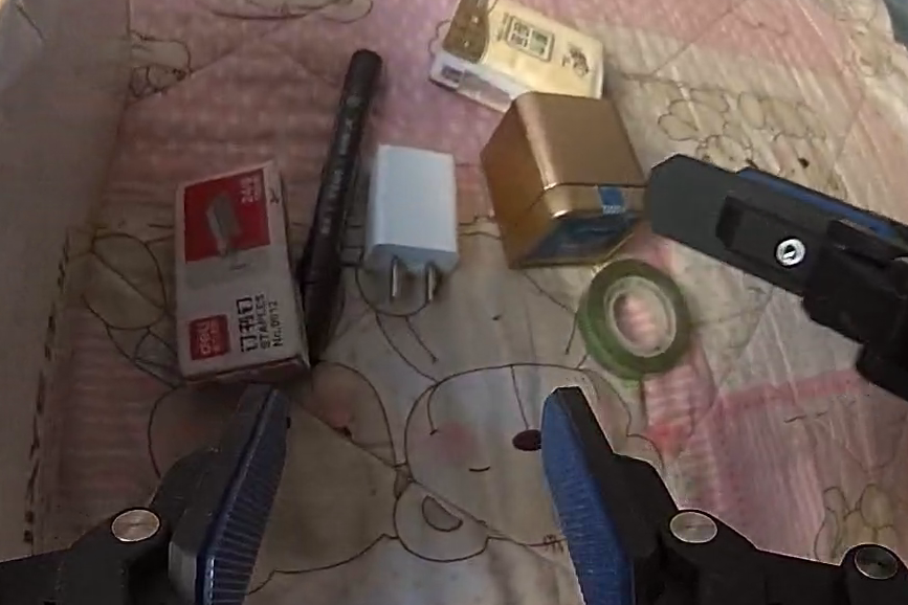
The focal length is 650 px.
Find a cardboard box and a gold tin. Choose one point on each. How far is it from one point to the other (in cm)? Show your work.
Cardboard box: pixel (239, 303), depth ≈ 18.7 cm
Gold tin: pixel (565, 180), depth ≈ 21.3 cm
Gap across the image ≈ 11.0 cm
Depth gap = 21.3 - 18.7 = 2.6 cm
Total distance = √(gap across the image² + depth gap²) = √(11.0² + 2.6²) = 11.3 cm
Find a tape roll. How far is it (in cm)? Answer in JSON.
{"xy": [635, 293], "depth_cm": 25.4}
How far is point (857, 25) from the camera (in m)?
0.472
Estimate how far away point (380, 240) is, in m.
0.213
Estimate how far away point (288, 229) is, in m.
0.204
